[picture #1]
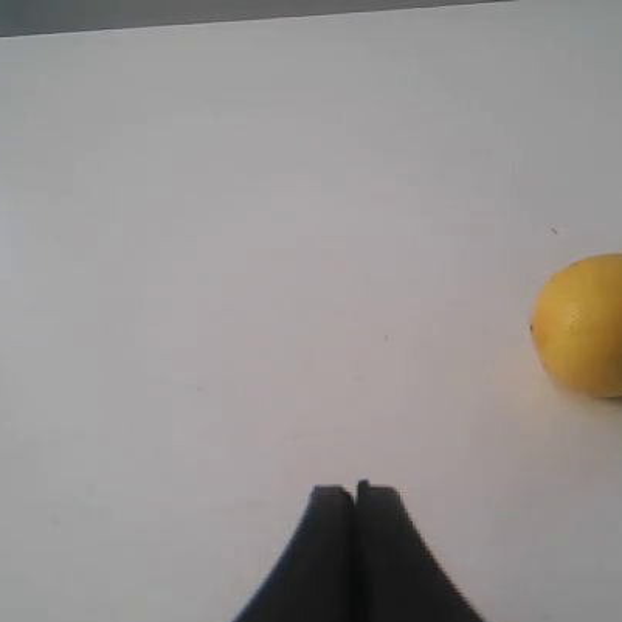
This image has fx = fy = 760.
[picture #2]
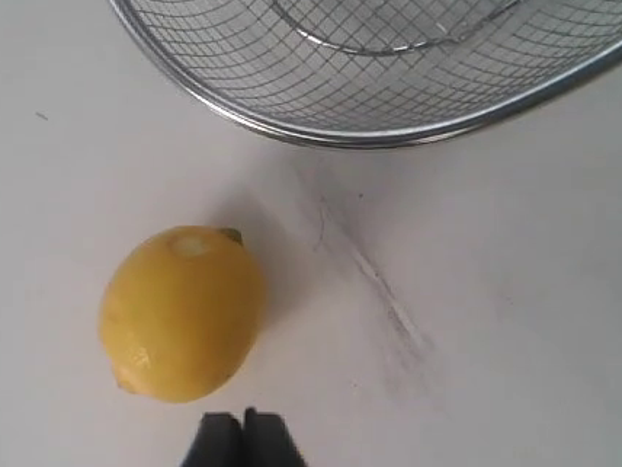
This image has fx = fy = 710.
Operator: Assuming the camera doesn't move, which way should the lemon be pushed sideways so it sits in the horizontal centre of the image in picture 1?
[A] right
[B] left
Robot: B
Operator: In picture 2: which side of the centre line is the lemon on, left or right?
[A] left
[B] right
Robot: A
